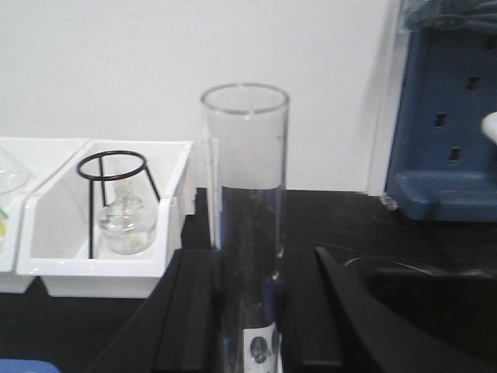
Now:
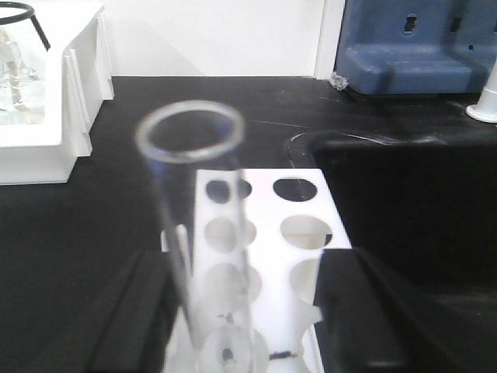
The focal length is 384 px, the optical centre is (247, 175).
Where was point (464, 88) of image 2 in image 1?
out of view
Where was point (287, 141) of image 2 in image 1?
[342, 266]
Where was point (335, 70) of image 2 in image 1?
[385, 190]
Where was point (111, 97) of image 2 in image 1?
[193, 212]
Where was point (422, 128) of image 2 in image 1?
[468, 258]
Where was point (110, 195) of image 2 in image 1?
hidden
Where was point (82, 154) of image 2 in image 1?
hidden
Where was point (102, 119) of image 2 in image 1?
[185, 235]
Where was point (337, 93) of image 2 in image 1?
[388, 213]
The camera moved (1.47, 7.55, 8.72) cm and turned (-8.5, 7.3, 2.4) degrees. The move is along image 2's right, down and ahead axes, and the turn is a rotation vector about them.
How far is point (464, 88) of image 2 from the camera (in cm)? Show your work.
Match in image 1: out of view, so can't triangulate
Depth ~ 51.5 cm
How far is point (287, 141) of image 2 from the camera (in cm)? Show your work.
Match in image 1: (342, 266)
Lens distortion: small
Corrected for the turn = (342, 266) rotated by (8.5, -7.3, -2.4) degrees = (292, 203)
Shift in y = 203 - 141 = 62 px
Pixels from centre = 203 - 175 = 28 px
Depth = (focal length * move down - pixels from centre * move ahead) / shift = (384 * 7.55 - 28 * 8.72) / 62 = (2899.2 - 244.16) / 62 = 2655.04 / 62 = 42.8 cm
